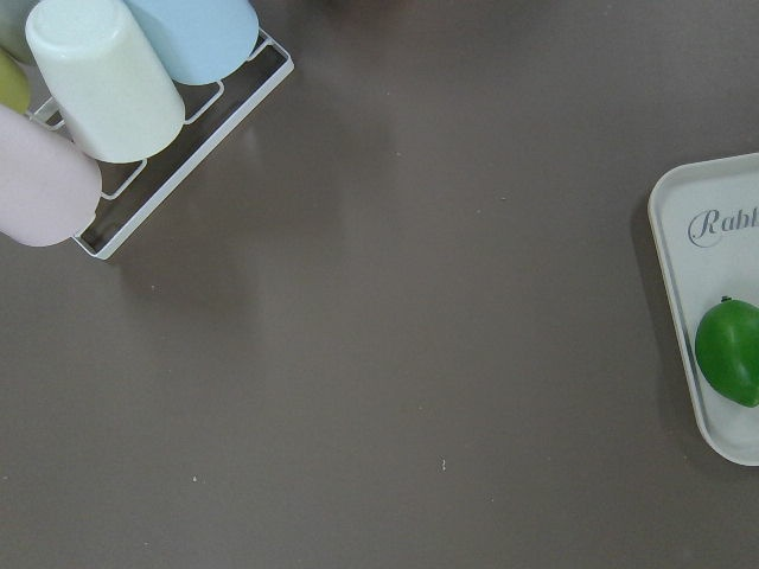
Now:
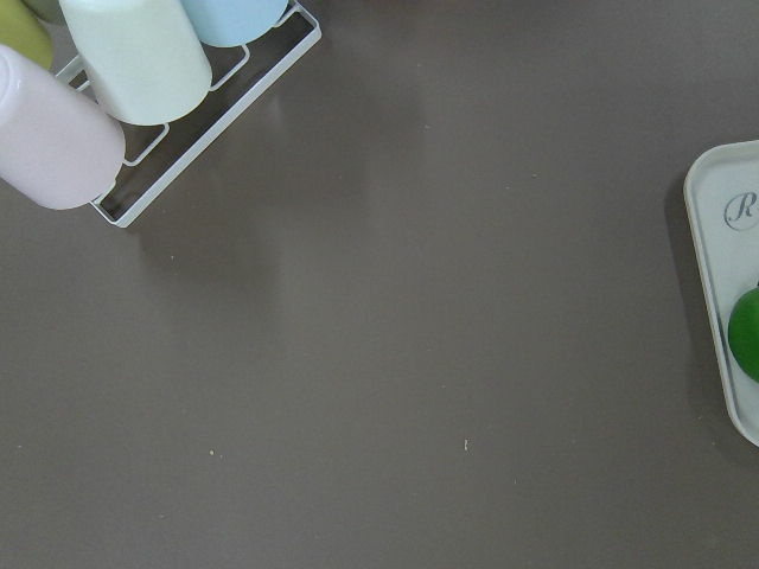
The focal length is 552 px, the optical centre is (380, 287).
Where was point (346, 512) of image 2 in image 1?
[328, 534]
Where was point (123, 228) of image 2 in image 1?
[104, 260]
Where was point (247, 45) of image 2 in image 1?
[222, 81]
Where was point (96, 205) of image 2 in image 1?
[77, 239]
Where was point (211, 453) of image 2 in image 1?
[194, 480]
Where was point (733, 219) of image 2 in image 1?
[697, 237]
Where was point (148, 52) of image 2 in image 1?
[120, 94]
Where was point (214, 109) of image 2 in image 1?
[190, 141]
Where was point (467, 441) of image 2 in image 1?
[444, 461]
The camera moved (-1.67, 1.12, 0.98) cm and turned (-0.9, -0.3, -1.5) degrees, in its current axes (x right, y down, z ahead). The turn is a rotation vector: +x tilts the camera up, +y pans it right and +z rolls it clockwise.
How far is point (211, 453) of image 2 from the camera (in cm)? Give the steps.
Same point in image 1: (194, 480)
Lens distortion: small
With the camera's turn undone = (194, 480) rotated by (0.9, 0.3, 1.5) degrees = (193, 465)
Disparity in x = 193 − 211 = -18 px
Pixels from centre = 193 − 380 = -187 px
Depth = (focal length × move right − pixels from centre × move ahead) / disparity = (552 × (-1.67) − (-187) × 0.98) / (-18) = (-921.84 − (-183.26)) / (-18) = -738.58 / (-18) = 41.0 cm
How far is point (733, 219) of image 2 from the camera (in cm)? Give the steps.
Same point in image 1: (697, 237)
Lens distortion: small
With the camera's turn undone = (697, 237) rotated by (0.9, 0.3, 1.5) degrees = (703, 236)
Disparity in x = 703 − 733 = -30 px
Pixels from centre = 703 − 380 = 323 px
Depth = (focal length × move right − pixels from centre × move ahead) / disparity = (552 × (-1.67) − 323 × 0.98) / (-30) = (-921.84 − 316.54) / (-30) = -1238.38 / (-30) = 41.3 cm
